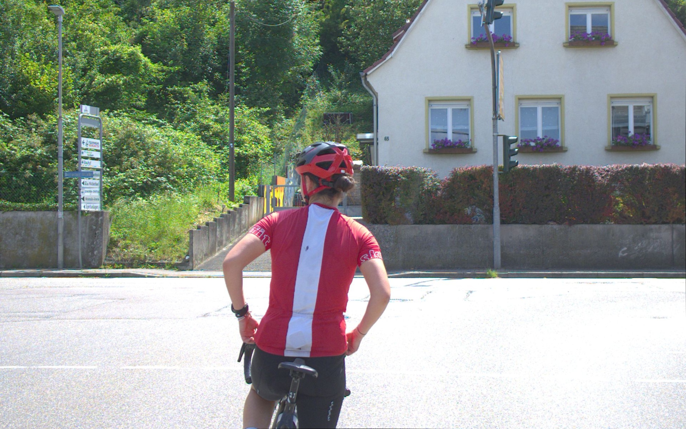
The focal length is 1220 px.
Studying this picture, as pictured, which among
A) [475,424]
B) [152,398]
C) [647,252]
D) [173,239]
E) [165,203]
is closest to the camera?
[475,424]

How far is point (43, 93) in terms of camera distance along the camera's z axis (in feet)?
118

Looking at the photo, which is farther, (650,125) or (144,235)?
(650,125)

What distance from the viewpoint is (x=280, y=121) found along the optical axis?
53319mm

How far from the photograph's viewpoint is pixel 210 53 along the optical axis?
176 ft

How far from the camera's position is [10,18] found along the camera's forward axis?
141 ft

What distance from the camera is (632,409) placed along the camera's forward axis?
884 cm

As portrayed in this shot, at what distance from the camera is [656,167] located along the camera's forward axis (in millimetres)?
29024

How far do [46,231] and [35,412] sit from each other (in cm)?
2309

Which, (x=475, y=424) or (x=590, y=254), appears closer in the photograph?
(x=475, y=424)

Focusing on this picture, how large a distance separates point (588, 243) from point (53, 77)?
1656cm

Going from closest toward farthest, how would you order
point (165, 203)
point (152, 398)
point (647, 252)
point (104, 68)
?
point (152, 398) < point (647, 252) < point (165, 203) < point (104, 68)

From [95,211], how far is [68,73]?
7.30m

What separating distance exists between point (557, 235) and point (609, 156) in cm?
608

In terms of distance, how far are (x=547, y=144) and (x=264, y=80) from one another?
75.2 ft

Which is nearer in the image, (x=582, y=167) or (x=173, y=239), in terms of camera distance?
(x=582, y=167)

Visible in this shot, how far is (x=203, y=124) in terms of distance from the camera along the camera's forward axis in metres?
47.0

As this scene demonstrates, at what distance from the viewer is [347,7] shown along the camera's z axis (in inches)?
2579

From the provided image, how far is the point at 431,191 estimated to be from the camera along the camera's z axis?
2963cm

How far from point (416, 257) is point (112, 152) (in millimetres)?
8415

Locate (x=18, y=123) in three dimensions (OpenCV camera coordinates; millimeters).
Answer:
(-8875, -2359, 33652)

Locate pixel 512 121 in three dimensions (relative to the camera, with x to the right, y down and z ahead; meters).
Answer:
(4.89, -2.50, 34.79)

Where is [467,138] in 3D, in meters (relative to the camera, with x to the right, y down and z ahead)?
(3.99, -2.26, 38.69)
